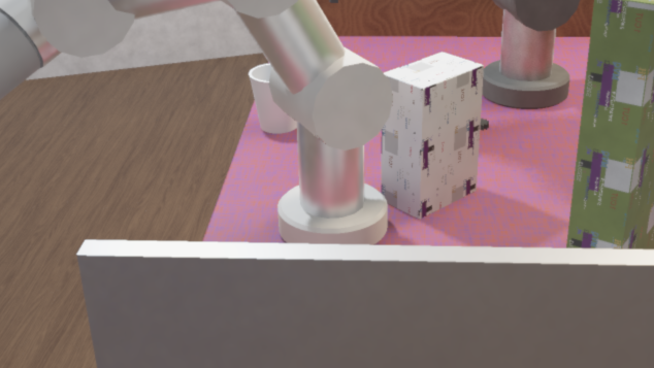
(1) In three-dimensional space, how far apart are pixel (488, 8) and the box located at (431, 134) (millimetres)? Leave out the unit.
Solution: 660
(2) So how far away from us is pixel (482, 45) in this picture (millimetres)? Leave out the unit.
Solution: 1595
(3) What distance separates the box located at (431, 134) from the camera (millimetres)? Leave out the unit.
Solution: 1027
(4) For this image, determine the depth of pixel (489, 80). I need it in millimetres. Leave out the unit.
Solution: 1361
